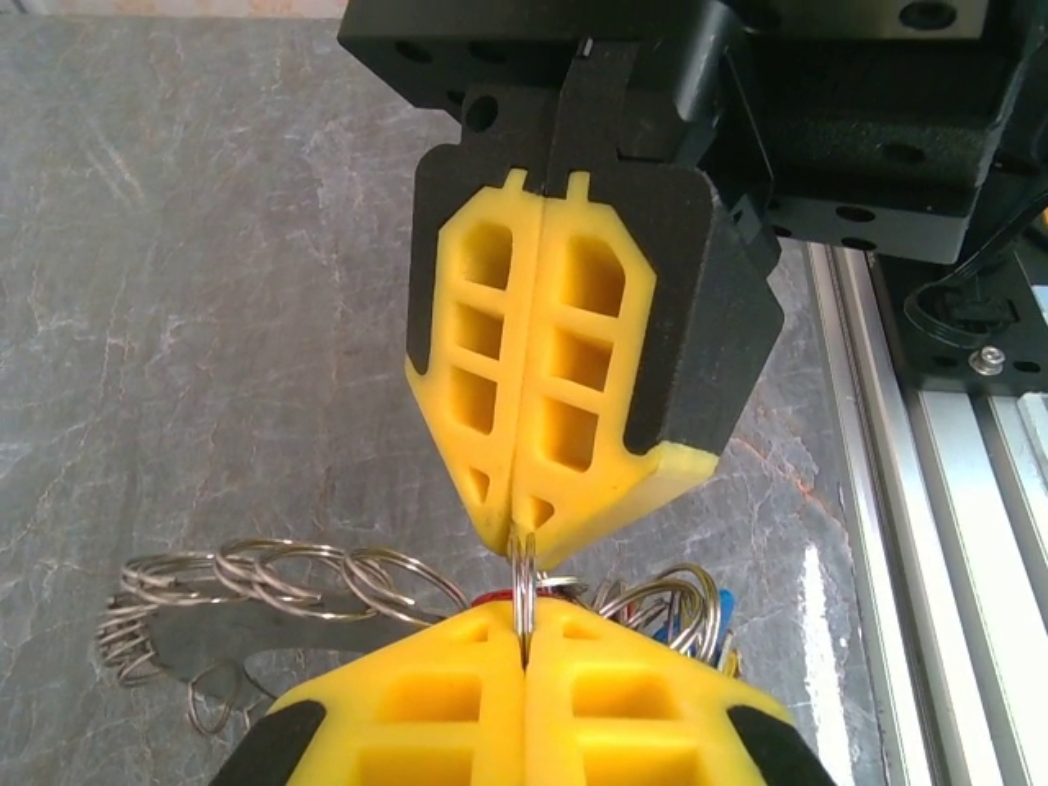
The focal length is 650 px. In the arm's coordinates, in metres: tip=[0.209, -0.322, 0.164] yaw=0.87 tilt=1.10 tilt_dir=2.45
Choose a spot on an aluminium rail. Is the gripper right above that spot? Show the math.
Aluminium rail: pixel (966, 492)
Where the gripper would land: (542, 772)
Gap right in the picture ≈ 0.179 m
Gap up in the picture ≈ 0.100 m
Picture right, in the arm's axes = (cos(yaw), sin(yaw)) = (cos(0.87), sin(0.87)) = (0.645, 0.764)
Picture up, in the arm's axes = (-sin(yaw), cos(yaw)) = (-0.764, 0.645)
Move = gap right · picture right + gap up · picture up = 0.179 · (0.645, 0.764) + 0.100 · (-0.764, 0.645) = (0.039, 0.201) m
Goal = tip + move = (0.209, -0.322) + (0.039, 0.201) = (0.248, -0.121) m
Length of the move = √(0.039² + 0.201²) = 0.205 m
Lined up (within 0.02 m)? 0.205 ≥ 0.02, so no
